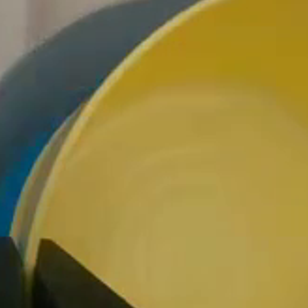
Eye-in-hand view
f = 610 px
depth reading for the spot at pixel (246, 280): 15.6cm
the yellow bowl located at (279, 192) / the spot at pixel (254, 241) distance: 1.3cm
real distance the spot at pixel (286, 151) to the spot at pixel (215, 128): 1.9cm
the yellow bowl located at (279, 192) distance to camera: 15.9cm
